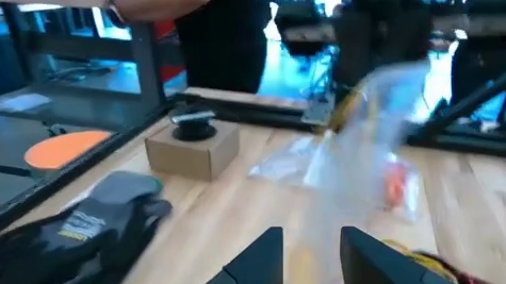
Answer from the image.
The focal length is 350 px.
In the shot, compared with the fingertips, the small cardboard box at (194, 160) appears higher.
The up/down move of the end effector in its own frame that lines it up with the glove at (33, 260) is 123 mm down.
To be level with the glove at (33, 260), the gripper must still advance 184 mm.
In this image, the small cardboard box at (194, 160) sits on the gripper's left.
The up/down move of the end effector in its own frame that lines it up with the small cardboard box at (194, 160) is 80 mm down.
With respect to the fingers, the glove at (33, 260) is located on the left.
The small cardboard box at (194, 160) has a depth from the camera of 493 mm.
